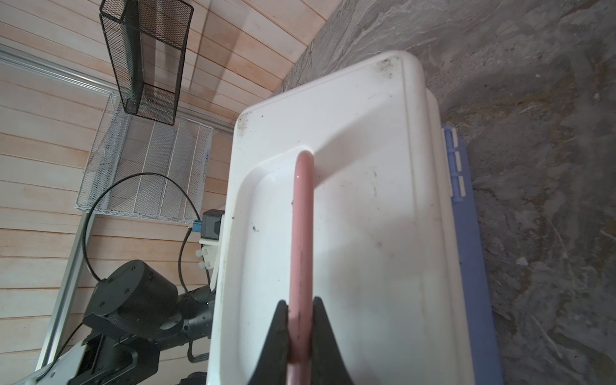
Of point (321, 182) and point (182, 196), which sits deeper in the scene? point (182, 196)
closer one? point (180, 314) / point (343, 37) point (180, 314)
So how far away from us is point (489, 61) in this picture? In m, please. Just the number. 0.19
